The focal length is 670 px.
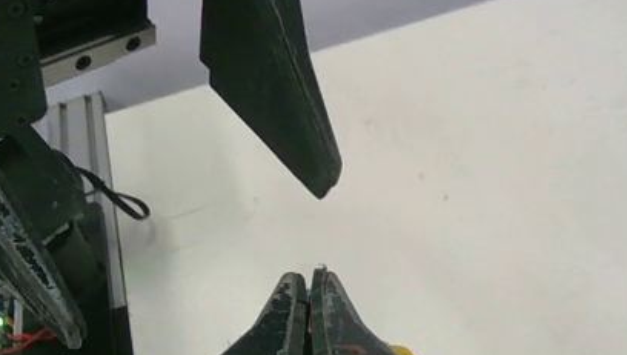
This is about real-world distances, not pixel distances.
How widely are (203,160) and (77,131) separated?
17.2 centimetres

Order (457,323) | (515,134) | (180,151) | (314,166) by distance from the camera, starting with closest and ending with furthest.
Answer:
1. (314,166)
2. (457,323)
3. (515,134)
4. (180,151)

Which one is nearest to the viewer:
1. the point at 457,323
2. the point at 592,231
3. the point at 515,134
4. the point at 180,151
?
the point at 457,323

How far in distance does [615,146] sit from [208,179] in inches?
14.12

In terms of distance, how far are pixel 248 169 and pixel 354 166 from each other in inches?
3.90

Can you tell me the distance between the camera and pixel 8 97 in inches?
8.08

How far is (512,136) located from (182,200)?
0.991 ft

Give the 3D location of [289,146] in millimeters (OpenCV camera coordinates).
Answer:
(-8, -10, 223)

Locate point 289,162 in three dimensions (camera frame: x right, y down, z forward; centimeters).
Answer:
(-0.8, -0.5, 22.6)

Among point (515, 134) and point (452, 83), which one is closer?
point (515, 134)

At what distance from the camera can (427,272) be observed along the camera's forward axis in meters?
0.490

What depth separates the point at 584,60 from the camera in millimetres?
664

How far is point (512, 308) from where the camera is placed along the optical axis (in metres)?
0.453

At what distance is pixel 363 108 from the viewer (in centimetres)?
66.4

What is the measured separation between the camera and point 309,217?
1.822 feet

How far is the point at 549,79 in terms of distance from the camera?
2.130ft

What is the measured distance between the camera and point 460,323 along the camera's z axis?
0.451 m

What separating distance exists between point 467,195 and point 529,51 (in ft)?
0.751

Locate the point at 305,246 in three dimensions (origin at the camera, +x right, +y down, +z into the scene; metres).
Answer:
(-0.007, 0.056, 0.531)

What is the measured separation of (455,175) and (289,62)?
1.254ft

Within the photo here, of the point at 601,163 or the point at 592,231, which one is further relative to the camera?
the point at 601,163

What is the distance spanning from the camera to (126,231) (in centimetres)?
57.9
